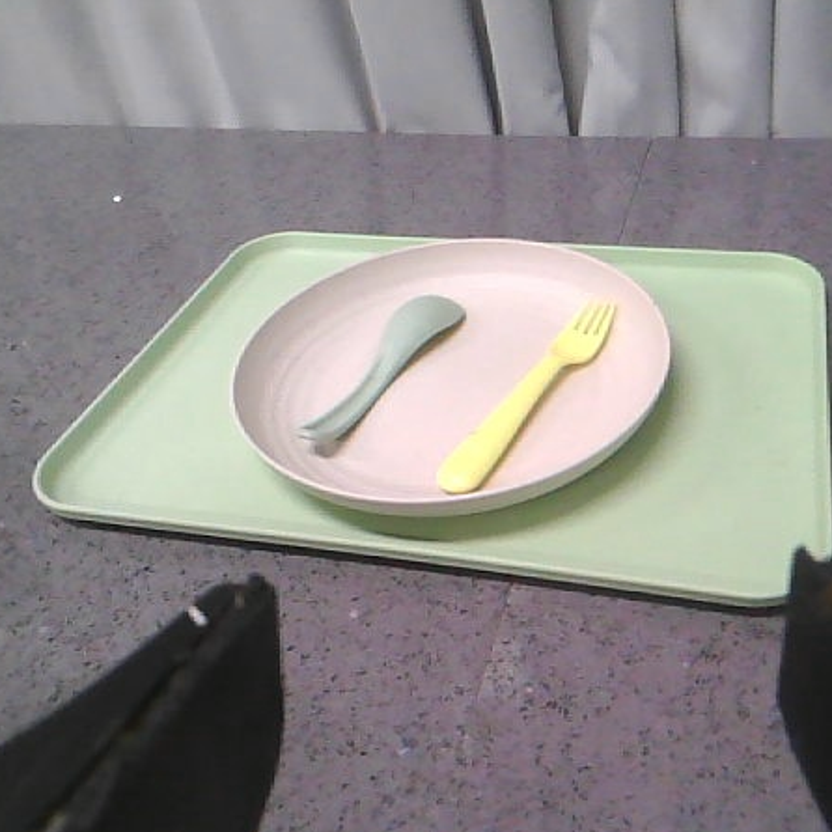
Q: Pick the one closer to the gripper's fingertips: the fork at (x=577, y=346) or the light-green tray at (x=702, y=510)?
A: light-green tray
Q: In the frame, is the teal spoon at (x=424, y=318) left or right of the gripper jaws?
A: left
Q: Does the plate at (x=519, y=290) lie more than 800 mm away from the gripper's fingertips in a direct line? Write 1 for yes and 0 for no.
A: 0
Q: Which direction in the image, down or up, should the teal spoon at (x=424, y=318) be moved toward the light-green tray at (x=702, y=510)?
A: down
